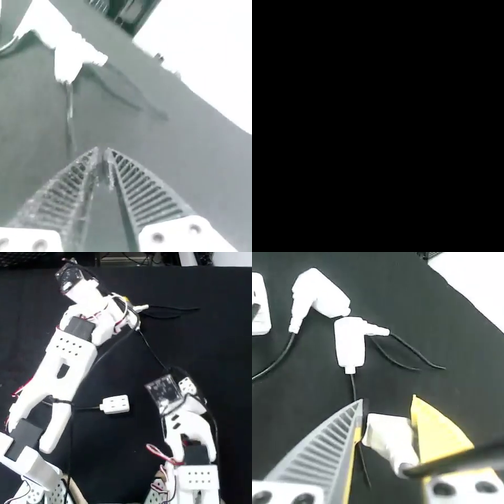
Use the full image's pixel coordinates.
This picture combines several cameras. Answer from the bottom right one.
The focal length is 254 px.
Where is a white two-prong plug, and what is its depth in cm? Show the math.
Pixel: (385, 439)
Edge pixels: (379, 455), (410, 421)
Size in pixels = √((410 − 379)² + (455 − 421)²) = 46 px
Actual size ≈ 2.1 cm
Distance from the camera = focal length × actual size / size in pixels = 254 × 2.1 / 46 = 11.6 cm
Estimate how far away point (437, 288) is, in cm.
38.6
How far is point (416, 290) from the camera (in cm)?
35.7
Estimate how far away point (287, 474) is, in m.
0.078
